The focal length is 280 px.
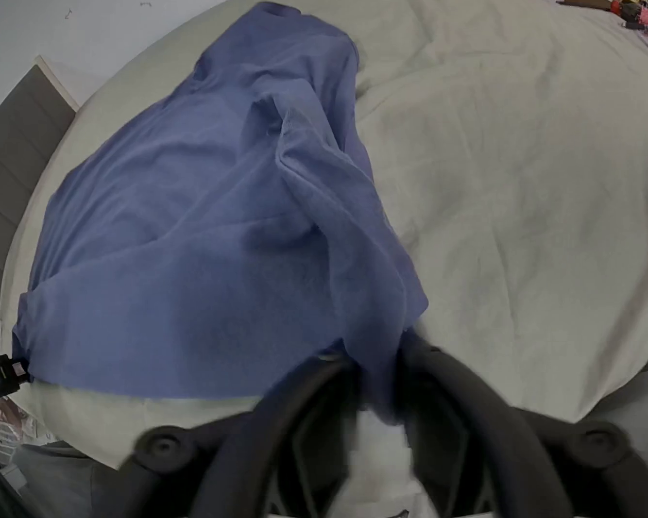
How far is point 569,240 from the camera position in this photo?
11.4 cm

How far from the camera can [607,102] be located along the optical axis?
12.2 cm

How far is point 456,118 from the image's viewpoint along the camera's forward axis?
0.540 ft

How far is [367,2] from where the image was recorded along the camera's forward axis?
0.289 metres

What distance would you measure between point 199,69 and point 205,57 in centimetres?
1.9

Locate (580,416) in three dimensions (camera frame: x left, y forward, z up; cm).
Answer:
(-12.6, 8.7, -9.3)

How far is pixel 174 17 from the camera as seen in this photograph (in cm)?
67.7

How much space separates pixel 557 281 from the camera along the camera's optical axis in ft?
0.364

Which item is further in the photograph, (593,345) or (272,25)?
(272,25)

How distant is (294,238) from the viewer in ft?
0.553

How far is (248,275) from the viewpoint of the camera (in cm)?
17.4

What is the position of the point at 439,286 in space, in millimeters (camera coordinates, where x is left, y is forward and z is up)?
(-58, 133, -15)

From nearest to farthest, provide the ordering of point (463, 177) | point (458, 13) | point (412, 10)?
point (463, 177)
point (458, 13)
point (412, 10)

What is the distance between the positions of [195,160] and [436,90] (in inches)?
8.79

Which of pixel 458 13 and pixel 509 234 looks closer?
pixel 509 234

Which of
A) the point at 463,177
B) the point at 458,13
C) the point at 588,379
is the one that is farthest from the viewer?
the point at 458,13

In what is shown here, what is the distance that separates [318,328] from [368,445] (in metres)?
0.068

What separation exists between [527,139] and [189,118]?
1.078ft

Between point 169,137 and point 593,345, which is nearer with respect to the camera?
point 593,345

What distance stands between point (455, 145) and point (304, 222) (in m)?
0.112

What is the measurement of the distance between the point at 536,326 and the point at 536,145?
4.84 inches

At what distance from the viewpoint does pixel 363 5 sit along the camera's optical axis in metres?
0.287

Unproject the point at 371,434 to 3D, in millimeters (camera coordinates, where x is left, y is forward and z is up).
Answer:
(-19, 119, -87)
